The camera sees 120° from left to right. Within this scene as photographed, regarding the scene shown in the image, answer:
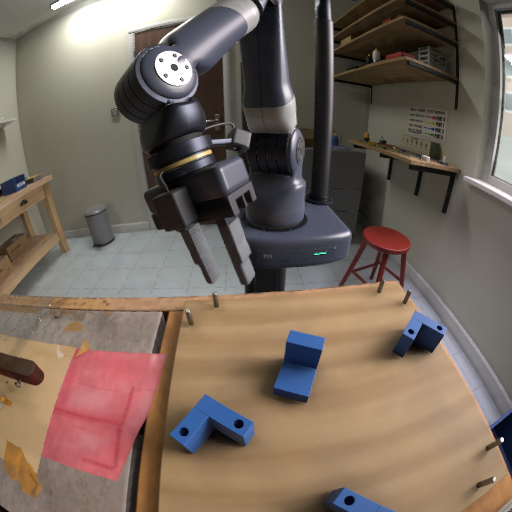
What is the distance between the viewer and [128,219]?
7.526 ft

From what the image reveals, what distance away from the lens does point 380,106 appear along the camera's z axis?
167.7cm

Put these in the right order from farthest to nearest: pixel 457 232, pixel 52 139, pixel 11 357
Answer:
pixel 52 139 → pixel 457 232 → pixel 11 357

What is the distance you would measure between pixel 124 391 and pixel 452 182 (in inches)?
66.17

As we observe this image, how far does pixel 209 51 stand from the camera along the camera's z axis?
192 mm

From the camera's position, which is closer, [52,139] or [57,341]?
[57,341]

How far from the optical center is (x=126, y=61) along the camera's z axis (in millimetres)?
1460

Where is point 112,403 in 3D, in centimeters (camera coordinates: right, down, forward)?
(-18.4, 18.9, 23.6)

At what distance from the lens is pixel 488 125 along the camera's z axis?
74.8 centimetres

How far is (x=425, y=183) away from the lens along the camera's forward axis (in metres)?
1.343

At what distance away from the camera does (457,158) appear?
1.003 m

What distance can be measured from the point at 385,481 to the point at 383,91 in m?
2.377

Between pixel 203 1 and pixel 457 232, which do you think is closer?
pixel 457 232

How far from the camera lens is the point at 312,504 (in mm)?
136

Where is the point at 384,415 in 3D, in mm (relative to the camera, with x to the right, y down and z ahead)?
(145, 180, 208)

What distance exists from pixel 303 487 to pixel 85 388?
298 millimetres

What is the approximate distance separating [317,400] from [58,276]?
2.344 meters

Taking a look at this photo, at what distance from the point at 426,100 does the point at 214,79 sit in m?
1.658

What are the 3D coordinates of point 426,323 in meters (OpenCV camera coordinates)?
(0.233, 0.092, 0.268)

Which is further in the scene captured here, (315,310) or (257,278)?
(257,278)

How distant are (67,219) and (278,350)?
2.941m

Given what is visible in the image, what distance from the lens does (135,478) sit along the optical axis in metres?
0.170

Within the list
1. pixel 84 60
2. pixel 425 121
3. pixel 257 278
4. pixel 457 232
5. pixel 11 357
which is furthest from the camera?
pixel 84 60
